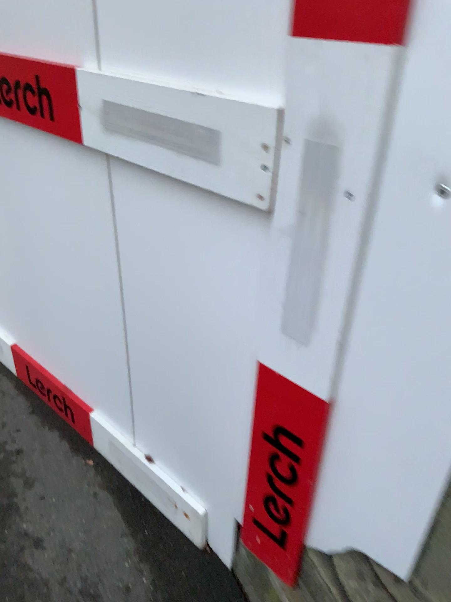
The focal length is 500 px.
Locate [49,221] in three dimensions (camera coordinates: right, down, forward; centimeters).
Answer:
(-46, -19, 133)

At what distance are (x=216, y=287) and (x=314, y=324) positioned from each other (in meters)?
0.24

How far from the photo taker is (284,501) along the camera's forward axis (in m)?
0.97

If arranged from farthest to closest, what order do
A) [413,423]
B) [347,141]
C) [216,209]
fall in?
[216,209] > [413,423] > [347,141]

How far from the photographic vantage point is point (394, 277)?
2.14 ft

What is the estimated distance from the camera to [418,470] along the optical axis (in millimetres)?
722

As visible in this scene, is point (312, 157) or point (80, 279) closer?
point (312, 157)

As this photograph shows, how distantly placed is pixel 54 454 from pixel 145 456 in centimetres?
37

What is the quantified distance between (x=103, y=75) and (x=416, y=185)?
61cm

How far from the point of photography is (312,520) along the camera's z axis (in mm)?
920

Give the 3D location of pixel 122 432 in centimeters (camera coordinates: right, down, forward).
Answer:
(-30, 41, 148)

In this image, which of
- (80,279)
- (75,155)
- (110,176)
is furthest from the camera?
(80,279)

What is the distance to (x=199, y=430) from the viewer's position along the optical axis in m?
1.15

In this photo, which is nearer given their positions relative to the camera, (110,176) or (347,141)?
(347,141)

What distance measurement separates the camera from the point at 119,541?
1344mm

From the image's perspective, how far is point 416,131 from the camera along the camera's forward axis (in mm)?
565

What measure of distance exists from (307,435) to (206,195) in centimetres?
44

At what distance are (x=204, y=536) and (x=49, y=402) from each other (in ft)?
2.52

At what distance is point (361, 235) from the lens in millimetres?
649

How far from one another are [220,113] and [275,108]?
0.34 ft

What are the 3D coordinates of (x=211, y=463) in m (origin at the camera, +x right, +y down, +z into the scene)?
(-0.03, 0.39, 1.16)

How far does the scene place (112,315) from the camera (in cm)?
126

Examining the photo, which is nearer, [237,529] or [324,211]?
[324,211]
